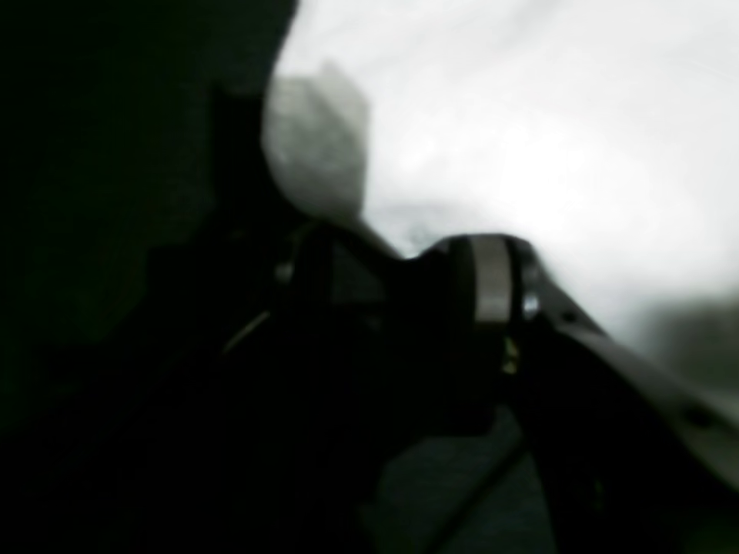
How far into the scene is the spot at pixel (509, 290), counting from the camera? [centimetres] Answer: The camera is 8.5 cm from the spot at pixel (509, 290).
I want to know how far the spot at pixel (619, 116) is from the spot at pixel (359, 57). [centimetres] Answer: Roughly 7.6 cm in a straight line.
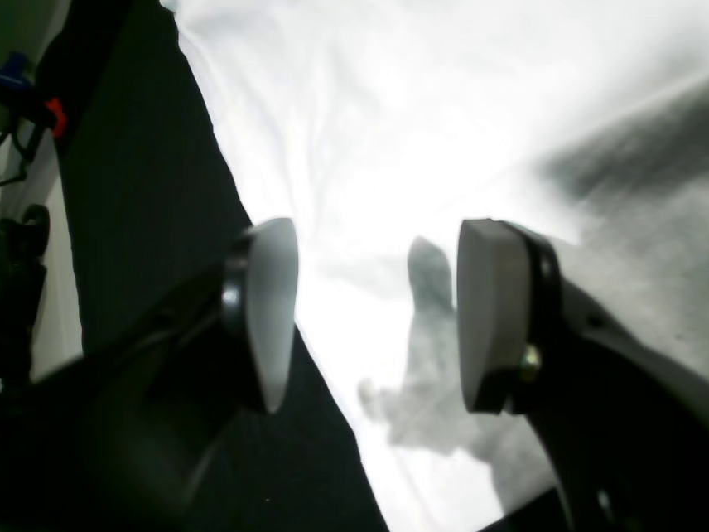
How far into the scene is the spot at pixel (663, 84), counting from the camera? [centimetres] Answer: The camera is 13.9 cm from the spot at pixel (663, 84).
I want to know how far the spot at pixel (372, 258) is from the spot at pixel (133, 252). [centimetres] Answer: Roughly 28.3 cm in a straight line.
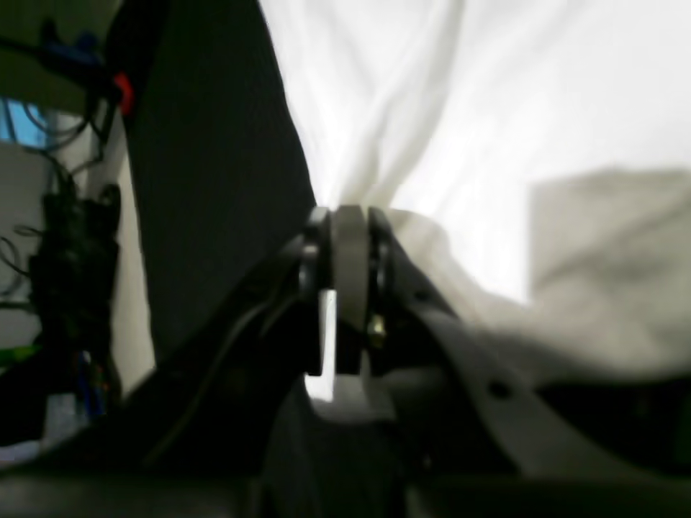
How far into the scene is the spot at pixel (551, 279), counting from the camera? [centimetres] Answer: The camera is 9.8 cm from the spot at pixel (551, 279).
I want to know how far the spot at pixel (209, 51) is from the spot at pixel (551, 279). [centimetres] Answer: Roughly 29.1 cm in a straight line.
